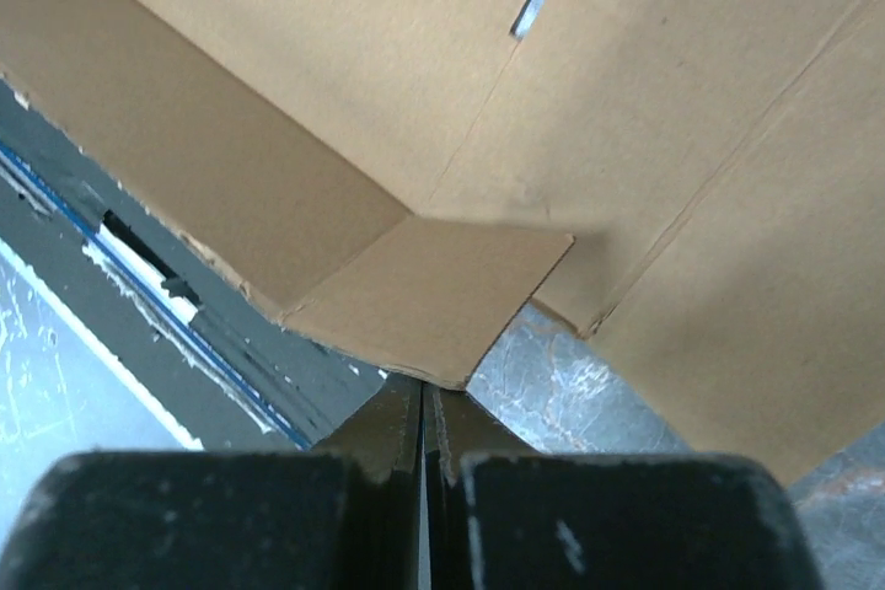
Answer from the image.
Centering the tool tip on the cardboard at pixel x=403, y=288 calls for a sideways translation of 0.5 centimeters left.
Depth-wise, along the approach, the cardboard at pixel x=403, y=288 lies in front of the fingers by 0.9 centimeters.
